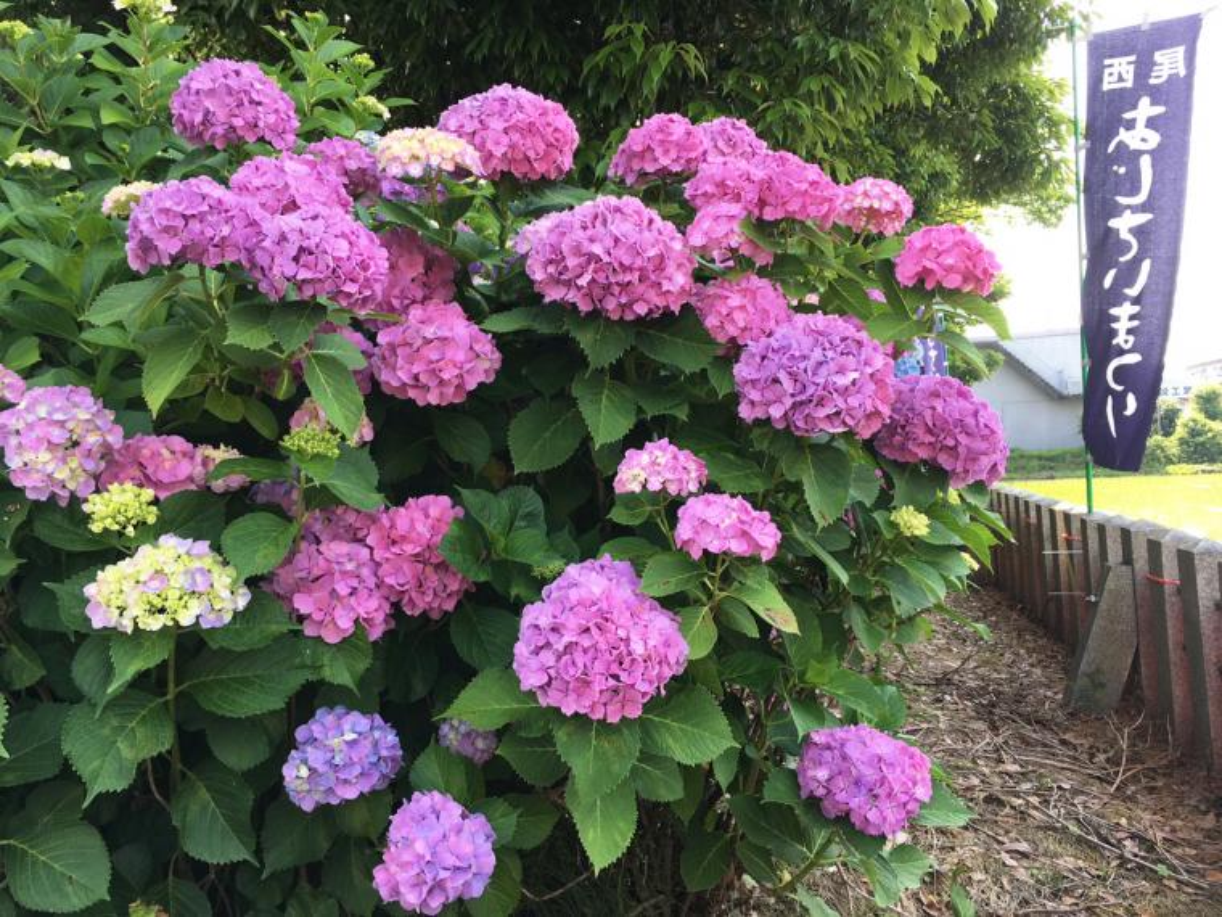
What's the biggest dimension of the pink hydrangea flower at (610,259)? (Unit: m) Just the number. 0.171
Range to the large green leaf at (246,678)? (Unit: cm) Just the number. 105.8
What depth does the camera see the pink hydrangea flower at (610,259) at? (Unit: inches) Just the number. 44.0
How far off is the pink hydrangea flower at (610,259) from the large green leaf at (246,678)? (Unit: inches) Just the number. 20.4
